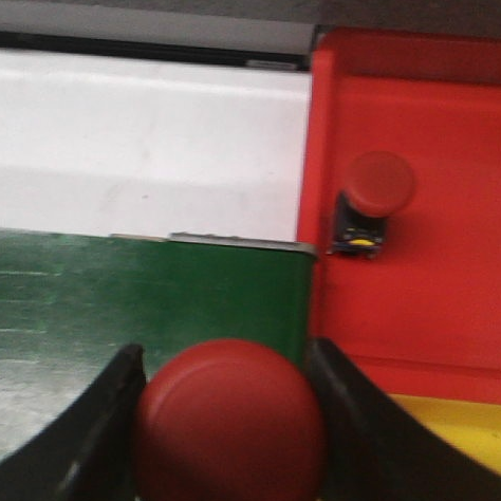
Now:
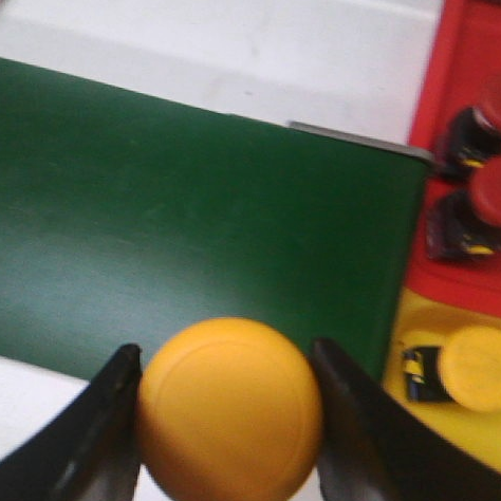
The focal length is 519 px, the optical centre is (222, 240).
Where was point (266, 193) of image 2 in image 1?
[160, 313]
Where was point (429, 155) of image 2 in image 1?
[311, 248]
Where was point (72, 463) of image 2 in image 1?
on the gripper
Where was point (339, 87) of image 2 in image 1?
[232, 177]
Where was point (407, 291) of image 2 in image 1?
hidden
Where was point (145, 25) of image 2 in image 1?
[36, 146]
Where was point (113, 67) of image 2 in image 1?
[8, 191]
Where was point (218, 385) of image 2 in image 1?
moved
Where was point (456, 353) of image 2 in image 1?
hidden
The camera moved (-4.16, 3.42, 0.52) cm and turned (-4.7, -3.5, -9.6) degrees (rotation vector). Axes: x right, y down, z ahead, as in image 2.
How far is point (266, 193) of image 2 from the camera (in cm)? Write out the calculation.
Match in image 1: (160, 313)
Lens distortion: small
Corrected for the turn = (160, 313) rotated by (4.7, 3.5, 9.6) degrees = (185, 261)
Shift in x = 185 − 266 = -81 px
Pixels from centre = 185 − 222 = -37 px
Depth = (focal length × move right − pixels from centre × move ahead) ÷ shift = (519 × (-4.16) − (-37) × 0.52) ÷ (-81) = (-2159.04 − (-19.24)) ÷ (-81) = -2139.8 ÷ (-81) = 26.4 cm
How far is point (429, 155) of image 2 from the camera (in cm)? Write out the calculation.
Match in image 1: (311, 248)
Lens distortion: small
Corrected for the turn = (311, 248) rotated by (4.7, 3.5, 9.6) degrees = (345, 223)
Shift in x = 345 − 429 = -84 px
Pixels from centre = 345 − 222 = 123 px
Depth = (focal length × move right − pixels from centre × move ahead) ÷ shift = (519 × (-4.16) − 123 × 0.52) ÷ (-84) = (-2159.04 − 63.96) ÷ (-84) = -2223 ÷ (-84) = 26.5 cm
